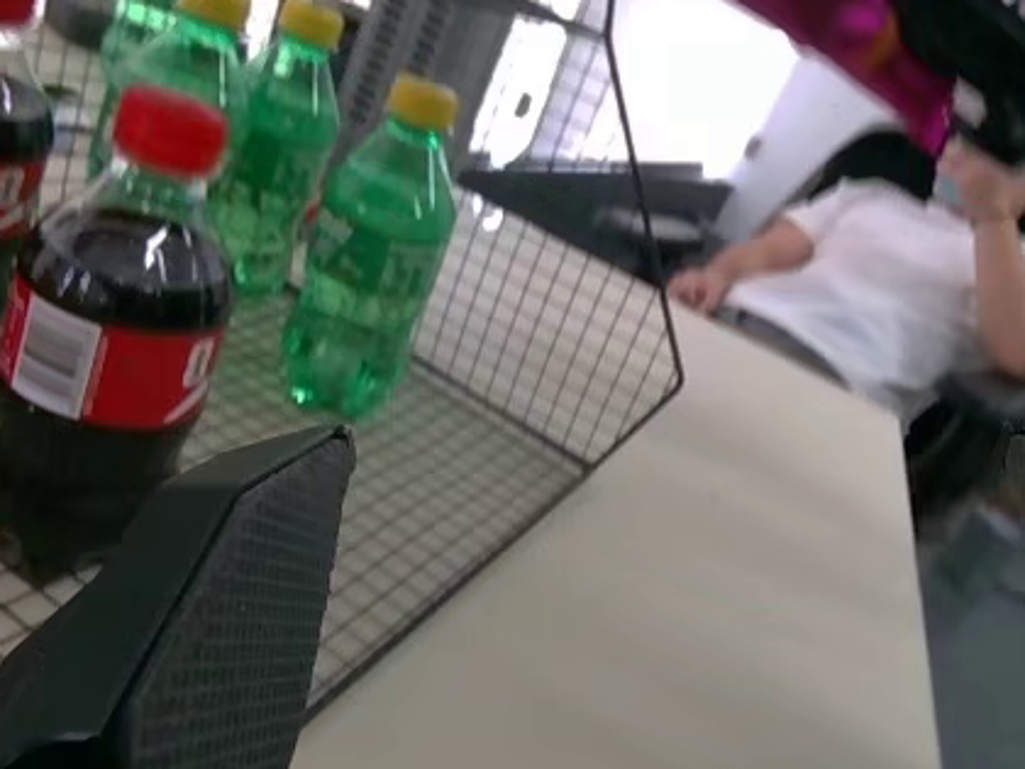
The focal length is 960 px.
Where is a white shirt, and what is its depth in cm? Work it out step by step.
Pixel: (879, 301)
Edge pixels: (805, 233), (987, 357)
Size in the image = √((987 − 805)² + (357 − 233)²) = 220 px
True size ≈ 33.3 cm
Distance = focal length × true size ÷ size in the image = 960 × 33.3 ÷ 220 = 145.3 cm
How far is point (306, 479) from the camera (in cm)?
8.9
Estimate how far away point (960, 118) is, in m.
0.392
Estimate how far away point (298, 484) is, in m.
0.087
